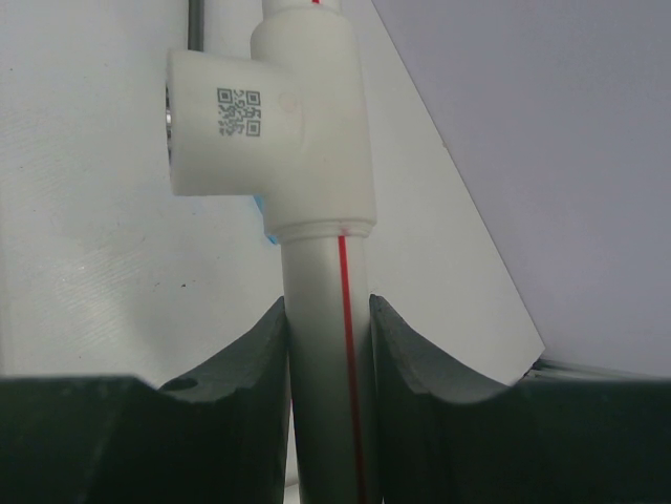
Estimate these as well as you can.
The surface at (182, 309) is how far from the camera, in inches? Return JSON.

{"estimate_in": 18.0}

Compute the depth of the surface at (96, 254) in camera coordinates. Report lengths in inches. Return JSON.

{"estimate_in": 16.8}

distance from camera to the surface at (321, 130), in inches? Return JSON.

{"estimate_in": 4.1}

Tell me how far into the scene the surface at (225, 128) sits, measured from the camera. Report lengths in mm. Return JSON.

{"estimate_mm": 92}

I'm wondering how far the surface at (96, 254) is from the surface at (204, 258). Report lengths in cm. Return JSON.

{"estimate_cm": 11.0}

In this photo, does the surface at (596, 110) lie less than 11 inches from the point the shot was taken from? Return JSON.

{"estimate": false}

